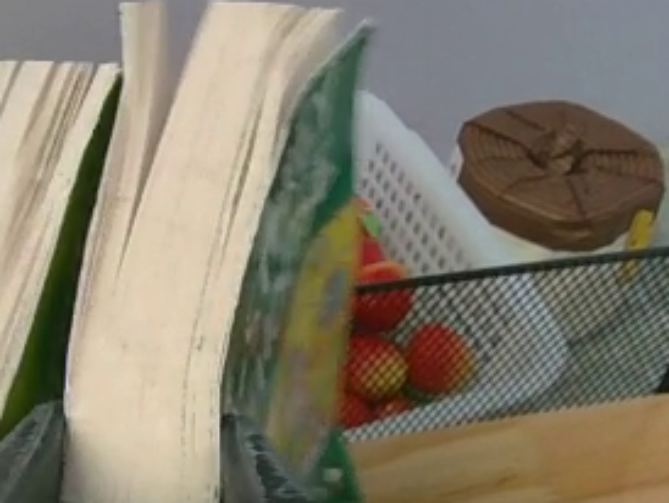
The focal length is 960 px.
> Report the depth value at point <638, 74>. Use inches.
~28.5 in.
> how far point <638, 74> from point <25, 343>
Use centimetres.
~65.2 cm.
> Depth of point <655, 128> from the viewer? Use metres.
~0.773 m.
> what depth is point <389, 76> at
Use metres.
~0.640 m.
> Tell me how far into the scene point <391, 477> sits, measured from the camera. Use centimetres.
~35.7 cm.
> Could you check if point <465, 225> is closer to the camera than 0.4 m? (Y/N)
N.
